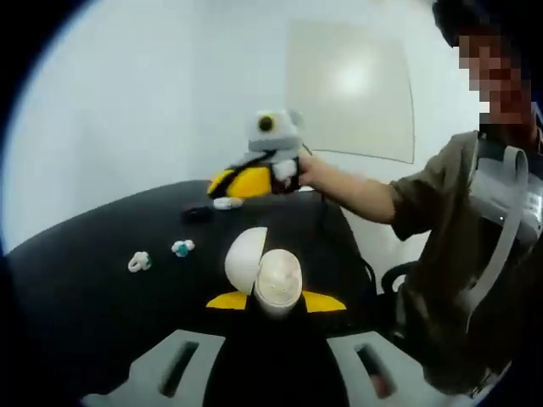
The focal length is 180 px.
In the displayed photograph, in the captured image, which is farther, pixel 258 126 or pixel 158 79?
pixel 158 79

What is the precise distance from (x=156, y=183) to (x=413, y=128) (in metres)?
1.15

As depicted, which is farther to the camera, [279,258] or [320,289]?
[320,289]

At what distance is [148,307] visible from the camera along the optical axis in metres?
0.10

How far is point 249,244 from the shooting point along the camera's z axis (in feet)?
0.34

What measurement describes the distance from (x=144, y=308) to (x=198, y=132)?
829mm

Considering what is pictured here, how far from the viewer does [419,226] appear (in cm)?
28.4

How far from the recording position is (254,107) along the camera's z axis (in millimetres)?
675

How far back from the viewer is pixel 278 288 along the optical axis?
93 millimetres

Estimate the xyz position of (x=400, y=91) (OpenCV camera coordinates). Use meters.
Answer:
(0.553, -0.529, 0.532)

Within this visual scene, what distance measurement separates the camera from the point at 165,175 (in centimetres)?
66.8

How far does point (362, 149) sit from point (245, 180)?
2.146 ft

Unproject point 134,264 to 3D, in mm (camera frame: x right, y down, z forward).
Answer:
(-148, 59, 136)

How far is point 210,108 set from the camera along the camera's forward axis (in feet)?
2.30

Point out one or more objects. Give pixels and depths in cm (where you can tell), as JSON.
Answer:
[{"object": "white earphone", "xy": [140, 261], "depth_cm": 13.7}, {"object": "black table", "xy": [76, 280]}, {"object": "pale wall panel", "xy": [348, 85], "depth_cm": 57.8}, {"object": "open white charging case", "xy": [278, 281], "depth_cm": 9.7}, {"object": "person", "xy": [462, 254]}]

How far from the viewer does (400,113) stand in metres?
0.57

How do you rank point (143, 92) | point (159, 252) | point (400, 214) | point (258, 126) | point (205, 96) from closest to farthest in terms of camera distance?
point (159, 252), point (258, 126), point (400, 214), point (143, 92), point (205, 96)

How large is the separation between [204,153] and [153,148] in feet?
0.83
